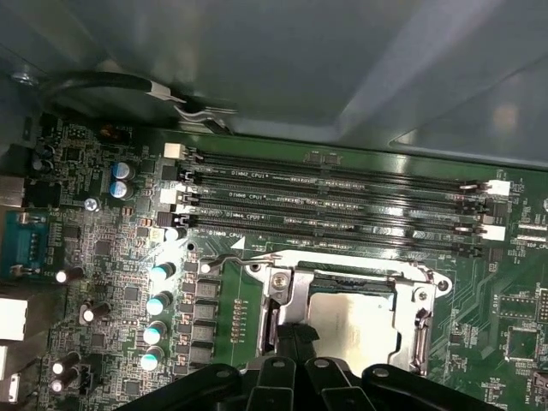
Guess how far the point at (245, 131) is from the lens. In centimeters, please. 16.6 cm.
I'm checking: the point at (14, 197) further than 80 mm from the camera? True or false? True.
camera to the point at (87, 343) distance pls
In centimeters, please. 16.5 cm.
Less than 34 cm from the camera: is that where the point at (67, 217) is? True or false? True.
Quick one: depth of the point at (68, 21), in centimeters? 8.2 cm.
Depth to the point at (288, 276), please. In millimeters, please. 161 mm.
